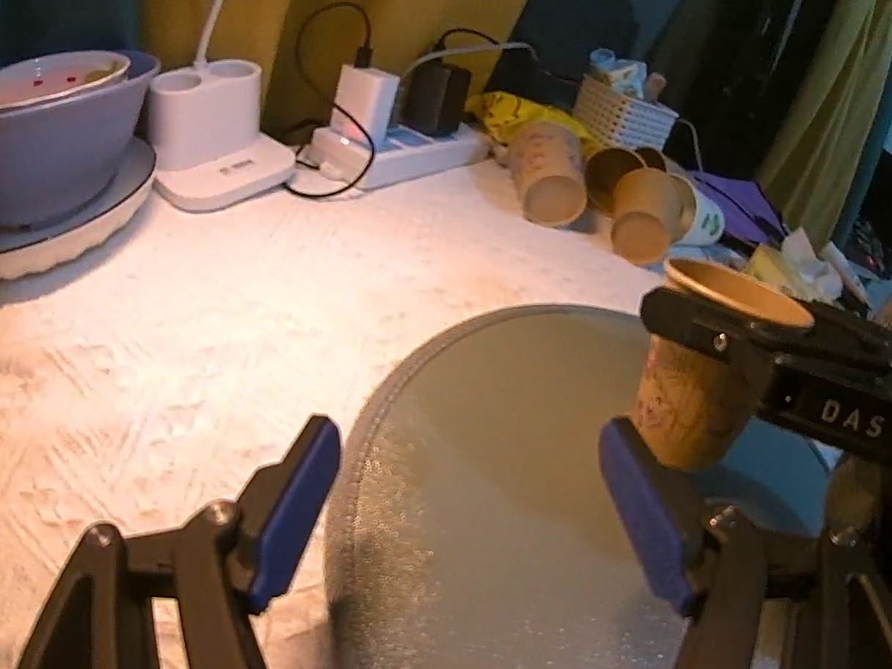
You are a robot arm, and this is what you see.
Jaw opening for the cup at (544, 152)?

approximately 0.060 m

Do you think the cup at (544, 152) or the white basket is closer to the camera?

the cup

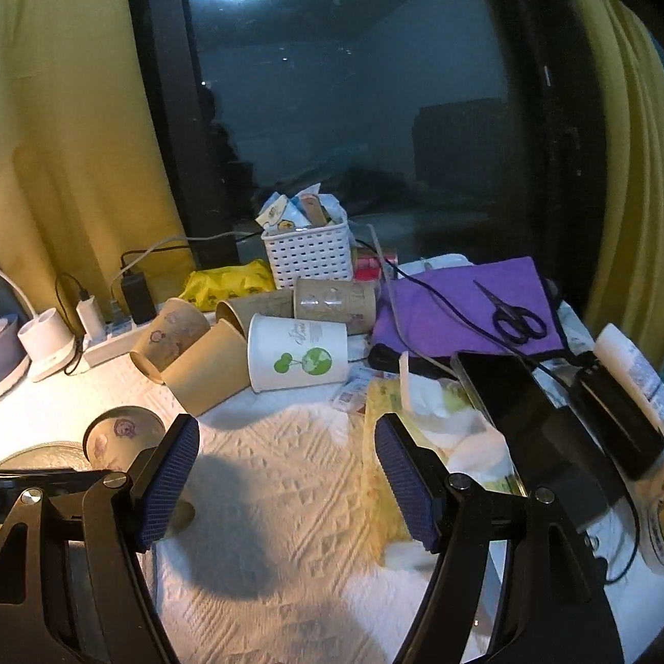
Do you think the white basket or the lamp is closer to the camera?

the white basket

